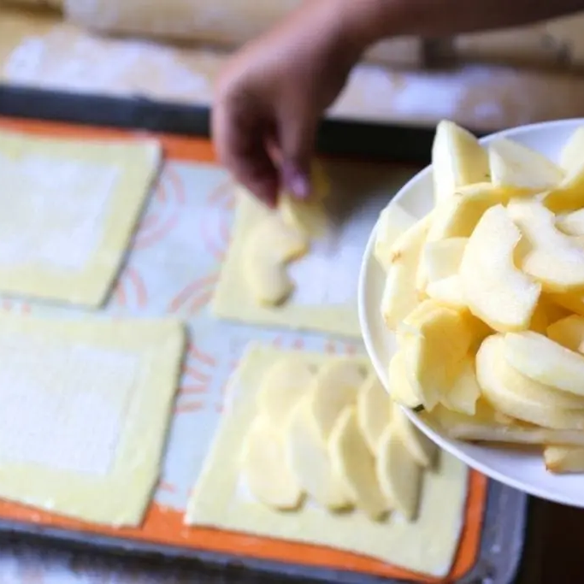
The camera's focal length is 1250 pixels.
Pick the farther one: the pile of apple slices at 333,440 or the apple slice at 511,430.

pile of apple slices

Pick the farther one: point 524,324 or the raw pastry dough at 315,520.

raw pastry dough at 315,520

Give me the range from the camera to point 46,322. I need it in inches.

28.5

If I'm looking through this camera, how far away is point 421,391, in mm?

451

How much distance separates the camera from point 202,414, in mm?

693

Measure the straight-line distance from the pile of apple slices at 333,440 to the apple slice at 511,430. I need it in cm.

19.6

